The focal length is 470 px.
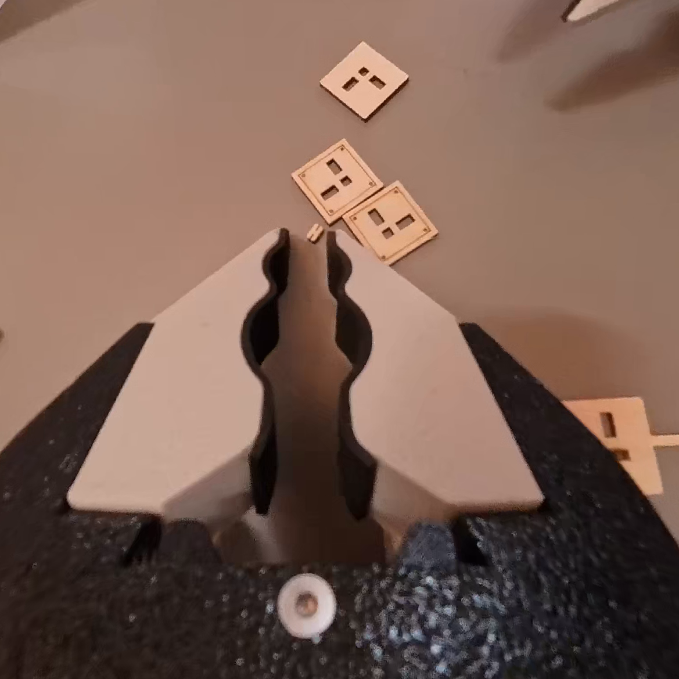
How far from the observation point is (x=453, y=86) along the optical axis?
0.16 meters

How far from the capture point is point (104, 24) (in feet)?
0.54

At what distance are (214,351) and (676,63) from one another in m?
0.18

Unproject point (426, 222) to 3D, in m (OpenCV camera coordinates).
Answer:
(0.027, -0.039, 0.149)

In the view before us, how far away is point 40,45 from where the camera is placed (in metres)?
0.17

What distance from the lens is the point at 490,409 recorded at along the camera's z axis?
8.2 centimetres

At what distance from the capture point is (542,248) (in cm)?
14.9

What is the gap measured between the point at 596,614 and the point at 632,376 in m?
0.10

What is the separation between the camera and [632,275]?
0.15 meters

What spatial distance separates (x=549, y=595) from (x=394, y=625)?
2.0 cm

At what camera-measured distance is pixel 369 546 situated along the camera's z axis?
5.52 inches

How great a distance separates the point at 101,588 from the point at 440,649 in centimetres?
3.6

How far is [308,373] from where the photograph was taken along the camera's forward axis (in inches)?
5.78

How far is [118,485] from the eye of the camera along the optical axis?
6.7 centimetres

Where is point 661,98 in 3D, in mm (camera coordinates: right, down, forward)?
(106, -81, 153)

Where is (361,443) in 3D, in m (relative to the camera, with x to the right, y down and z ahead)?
(0.003, 0.015, 0.075)
